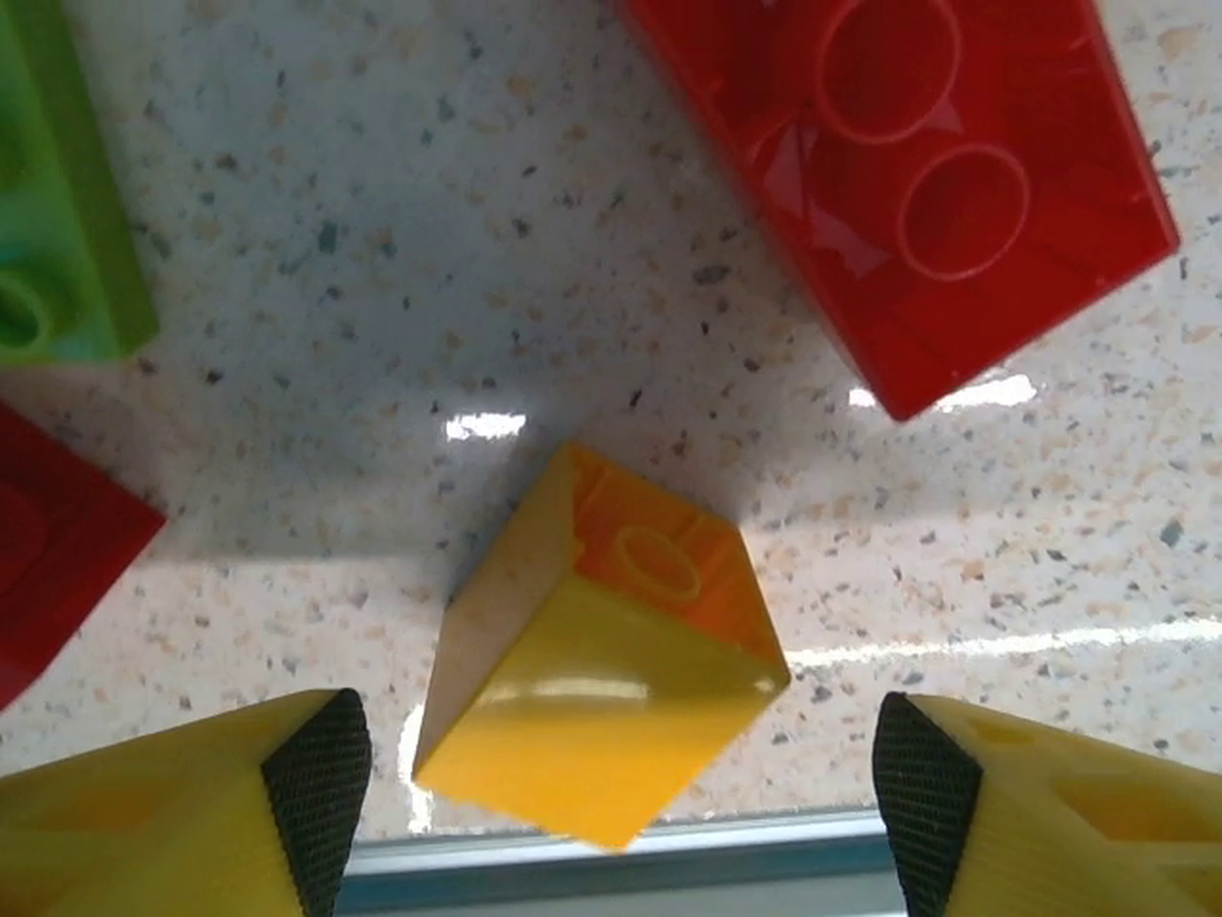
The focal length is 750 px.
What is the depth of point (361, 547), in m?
0.11
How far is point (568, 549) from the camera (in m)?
0.09
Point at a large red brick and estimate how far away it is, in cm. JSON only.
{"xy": [917, 172], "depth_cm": 6.8}
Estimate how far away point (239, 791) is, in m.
0.07
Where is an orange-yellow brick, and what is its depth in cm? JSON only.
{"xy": [602, 660], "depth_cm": 8.5}
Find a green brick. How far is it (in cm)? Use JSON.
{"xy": [58, 191], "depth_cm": 7.8}
